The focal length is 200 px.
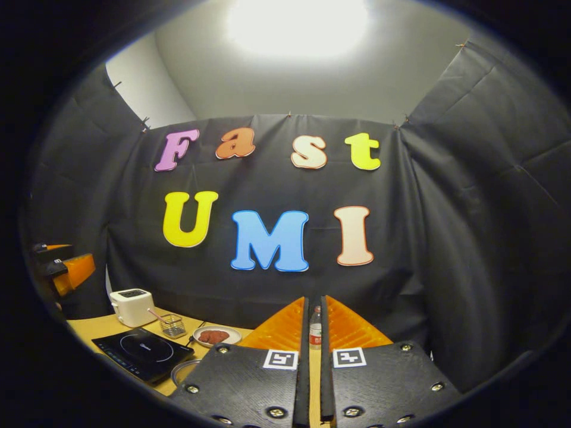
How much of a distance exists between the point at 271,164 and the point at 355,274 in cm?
75.5

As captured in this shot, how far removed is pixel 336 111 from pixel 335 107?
0.065m

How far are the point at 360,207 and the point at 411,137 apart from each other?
0.621 metres

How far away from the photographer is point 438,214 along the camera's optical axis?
63.3 cm

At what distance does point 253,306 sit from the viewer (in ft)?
2.585

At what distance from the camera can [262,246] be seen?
0.865 metres

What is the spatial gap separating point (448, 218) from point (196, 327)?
1.269 meters

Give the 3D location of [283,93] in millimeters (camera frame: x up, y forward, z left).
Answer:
(1832, 2078, 95)

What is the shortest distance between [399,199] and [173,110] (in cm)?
302.7

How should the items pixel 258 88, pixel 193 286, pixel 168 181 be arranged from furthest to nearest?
pixel 258 88, pixel 168 181, pixel 193 286

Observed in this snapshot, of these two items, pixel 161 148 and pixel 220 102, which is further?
pixel 220 102

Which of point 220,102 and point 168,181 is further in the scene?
point 220,102

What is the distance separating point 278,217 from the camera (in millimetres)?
901

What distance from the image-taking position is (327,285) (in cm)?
78.6

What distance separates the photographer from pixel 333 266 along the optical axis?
0.805 metres

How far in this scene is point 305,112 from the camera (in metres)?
2.374

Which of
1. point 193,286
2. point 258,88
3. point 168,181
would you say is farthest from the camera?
point 258,88

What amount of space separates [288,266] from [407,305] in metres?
0.622

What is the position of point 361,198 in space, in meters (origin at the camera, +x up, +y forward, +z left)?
(0.086, 0.869, -0.366)

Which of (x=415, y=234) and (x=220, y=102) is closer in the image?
(x=415, y=234)

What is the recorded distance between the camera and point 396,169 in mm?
887

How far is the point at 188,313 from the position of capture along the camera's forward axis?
0.789 m

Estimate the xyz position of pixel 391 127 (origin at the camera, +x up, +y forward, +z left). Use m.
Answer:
(0.665, 1.000, -0.678)
